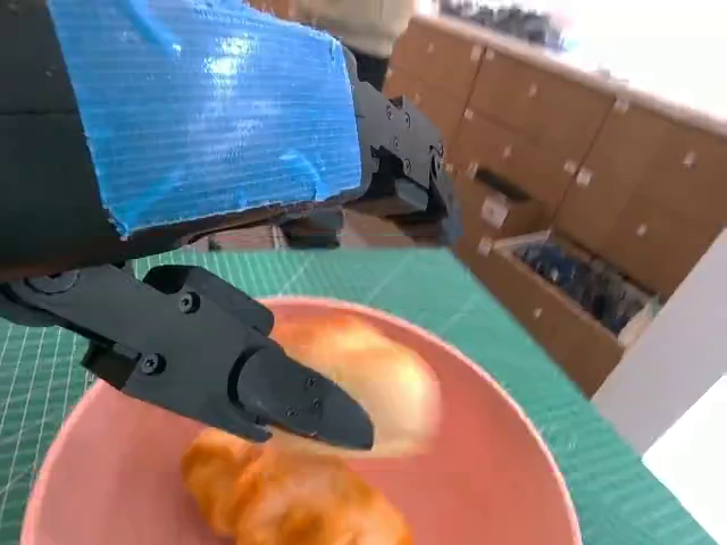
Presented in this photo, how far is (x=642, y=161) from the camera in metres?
1.59

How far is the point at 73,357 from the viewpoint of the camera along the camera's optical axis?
0.30 meters

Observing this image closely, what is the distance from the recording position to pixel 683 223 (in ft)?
5.00

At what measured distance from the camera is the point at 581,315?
1.43 meters

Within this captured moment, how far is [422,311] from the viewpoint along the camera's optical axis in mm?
438

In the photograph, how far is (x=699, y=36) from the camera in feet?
4.87

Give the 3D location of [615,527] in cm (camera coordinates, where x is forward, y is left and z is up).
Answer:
(28.5, -16.3, -16.3)

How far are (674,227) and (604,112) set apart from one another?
1.603 ft

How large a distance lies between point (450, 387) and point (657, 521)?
186 millimetres

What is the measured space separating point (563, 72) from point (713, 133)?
576 millimetres

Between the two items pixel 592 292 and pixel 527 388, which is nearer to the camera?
pixel 527 388

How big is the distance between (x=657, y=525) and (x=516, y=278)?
138.7 centimetres

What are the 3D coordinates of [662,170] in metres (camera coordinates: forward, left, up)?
(1.548, -1.055, 0.368)

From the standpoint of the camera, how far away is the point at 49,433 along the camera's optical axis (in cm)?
25.1

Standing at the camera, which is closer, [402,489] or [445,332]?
[402,489]

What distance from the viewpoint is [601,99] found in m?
1.65

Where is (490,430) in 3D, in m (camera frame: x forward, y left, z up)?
(0.230, -0.066, -0.081)

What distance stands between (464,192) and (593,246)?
1.904 ft

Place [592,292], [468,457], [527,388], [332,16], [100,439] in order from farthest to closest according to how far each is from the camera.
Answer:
[592,292]
[332,16]
[527,388]
[468,457]
[100,439]

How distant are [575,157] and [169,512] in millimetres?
1916

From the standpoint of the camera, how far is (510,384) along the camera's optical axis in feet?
1.24

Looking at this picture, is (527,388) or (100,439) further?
(527,388)

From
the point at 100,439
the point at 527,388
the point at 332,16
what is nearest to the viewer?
the point at 100,439
